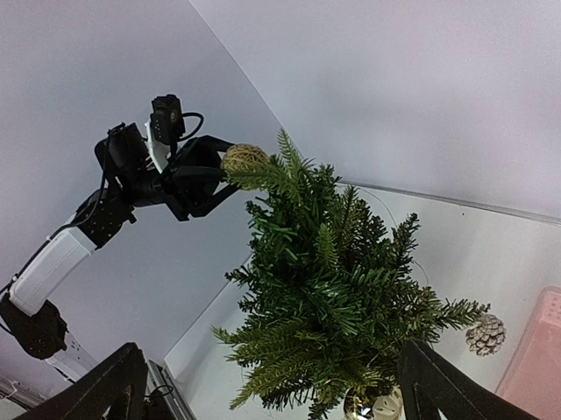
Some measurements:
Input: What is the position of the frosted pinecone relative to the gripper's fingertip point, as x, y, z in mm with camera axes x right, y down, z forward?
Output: (200, 67, 125)
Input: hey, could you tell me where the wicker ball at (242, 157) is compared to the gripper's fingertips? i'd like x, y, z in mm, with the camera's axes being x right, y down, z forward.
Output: (-34, -109, 229)
